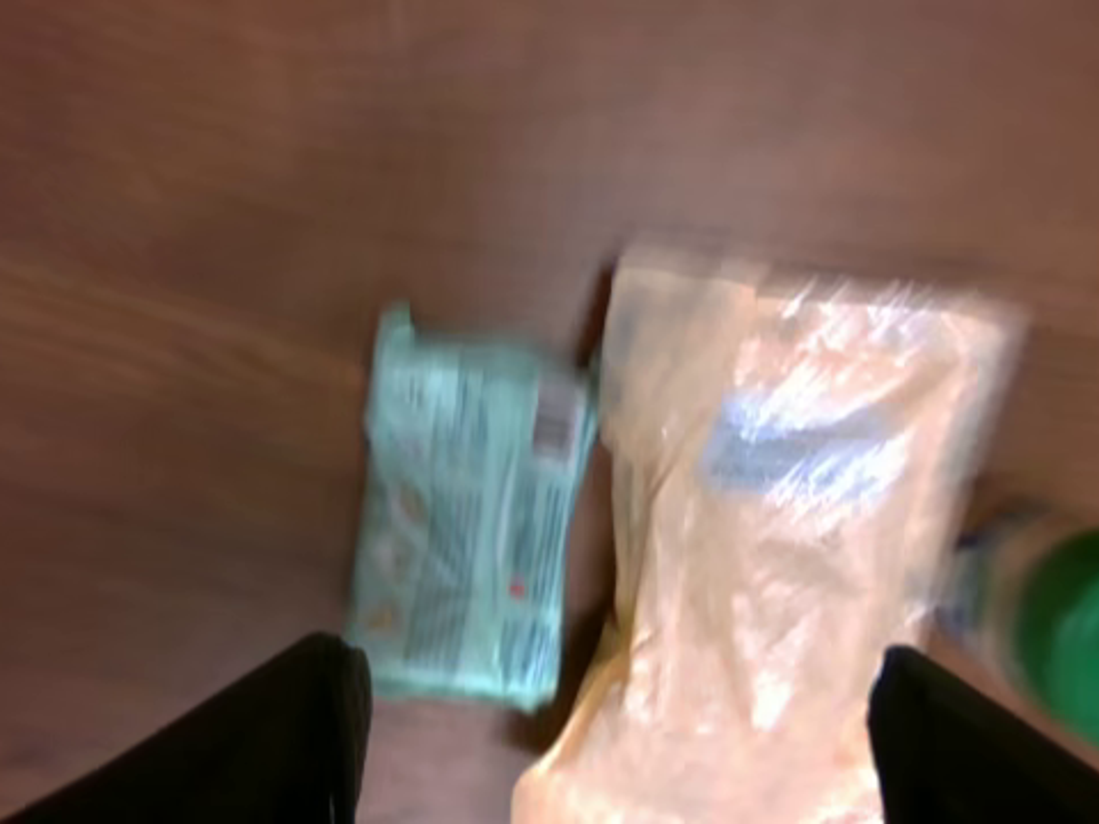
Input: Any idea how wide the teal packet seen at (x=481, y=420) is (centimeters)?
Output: 6.6 cm
